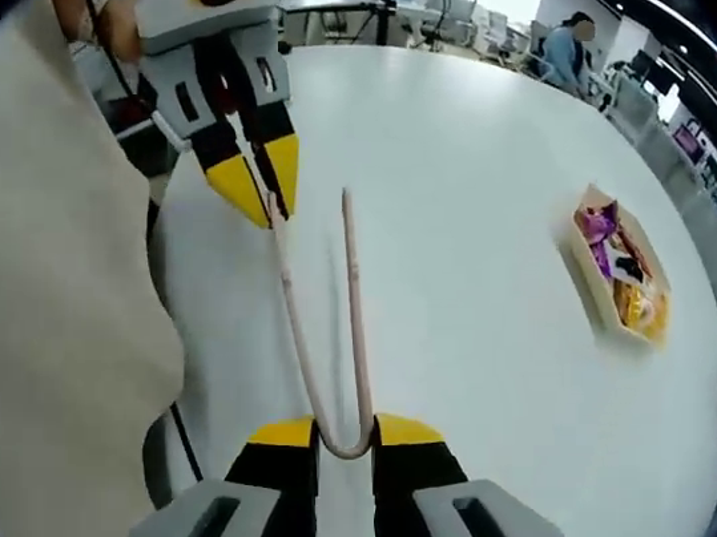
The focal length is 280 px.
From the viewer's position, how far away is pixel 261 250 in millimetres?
205

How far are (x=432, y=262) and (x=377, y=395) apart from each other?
4.21 inches

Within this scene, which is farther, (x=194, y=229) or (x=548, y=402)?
(x=194, y=229)

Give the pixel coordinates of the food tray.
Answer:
(621, 275)

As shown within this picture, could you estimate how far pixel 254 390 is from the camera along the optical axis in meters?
0.15

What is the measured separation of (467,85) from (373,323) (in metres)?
0.49

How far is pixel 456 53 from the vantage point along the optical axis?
2753mm

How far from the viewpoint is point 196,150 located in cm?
12.1

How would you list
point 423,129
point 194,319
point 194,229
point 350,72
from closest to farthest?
1. point 194,319
2. point 194,229
3. point 423,129
4. point 350,72

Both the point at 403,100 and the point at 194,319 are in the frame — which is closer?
the point at 194,319

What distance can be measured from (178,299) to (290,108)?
0.28 metres

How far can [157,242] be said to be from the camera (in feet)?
0.67

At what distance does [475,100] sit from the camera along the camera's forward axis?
1.263ft

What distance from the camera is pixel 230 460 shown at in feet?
0.42

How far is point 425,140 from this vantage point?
296mm

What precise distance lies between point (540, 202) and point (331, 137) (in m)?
0.24

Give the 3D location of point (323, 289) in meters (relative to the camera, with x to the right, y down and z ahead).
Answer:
(-0.024, 0.014, 0.193)

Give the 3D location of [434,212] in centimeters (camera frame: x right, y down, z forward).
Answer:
(6.6, -5.0, 23.7)
